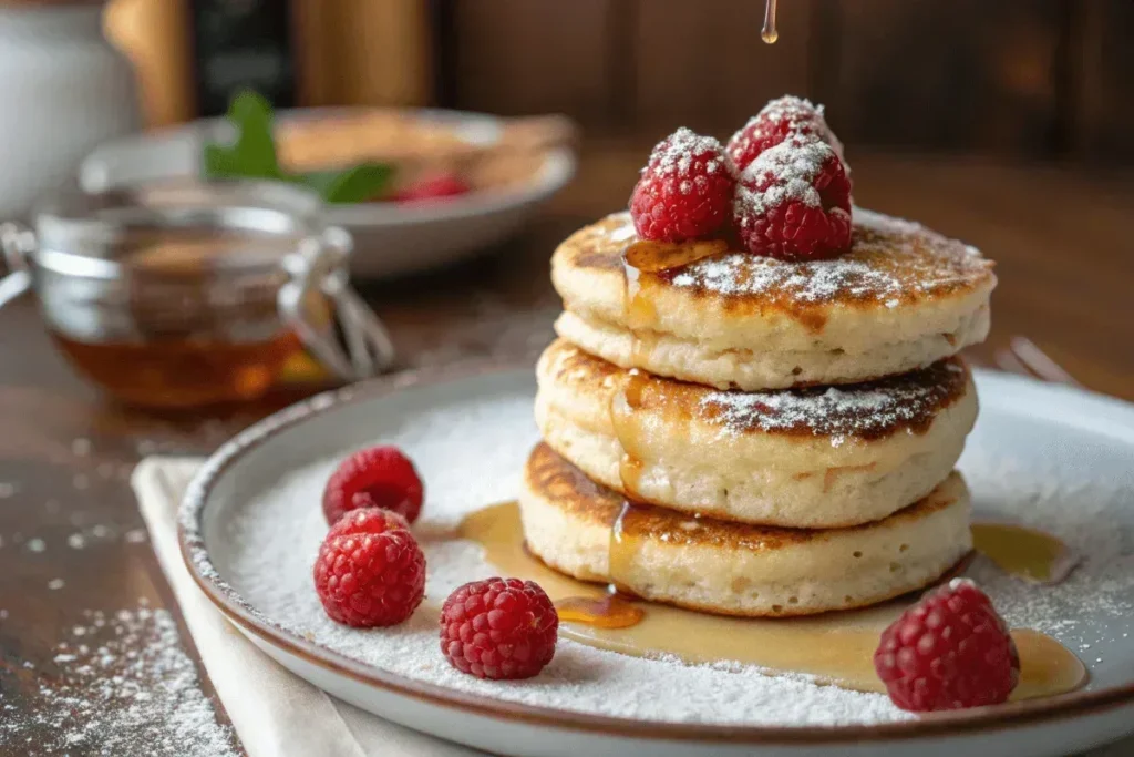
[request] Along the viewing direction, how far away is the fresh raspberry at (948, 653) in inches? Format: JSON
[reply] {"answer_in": 14.0}
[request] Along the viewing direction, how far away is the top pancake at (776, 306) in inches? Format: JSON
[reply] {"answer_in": 15.6}
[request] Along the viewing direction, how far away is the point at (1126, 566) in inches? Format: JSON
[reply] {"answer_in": 16.7}
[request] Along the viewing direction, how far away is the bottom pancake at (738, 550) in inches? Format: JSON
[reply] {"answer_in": 15.9}
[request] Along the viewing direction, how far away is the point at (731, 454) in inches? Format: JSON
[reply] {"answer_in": 15.7}
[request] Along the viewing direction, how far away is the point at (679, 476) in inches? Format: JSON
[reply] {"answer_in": 16.1}
